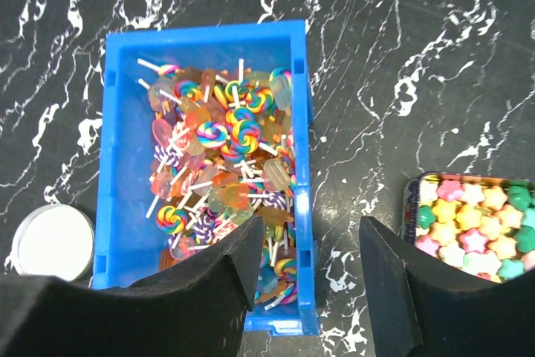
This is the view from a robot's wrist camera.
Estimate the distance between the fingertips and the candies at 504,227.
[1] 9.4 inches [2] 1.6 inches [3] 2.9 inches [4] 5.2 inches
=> 1
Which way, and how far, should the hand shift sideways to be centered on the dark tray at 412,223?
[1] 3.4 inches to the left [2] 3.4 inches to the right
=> 2
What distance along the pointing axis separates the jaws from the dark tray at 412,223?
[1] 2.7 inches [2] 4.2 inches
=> 1
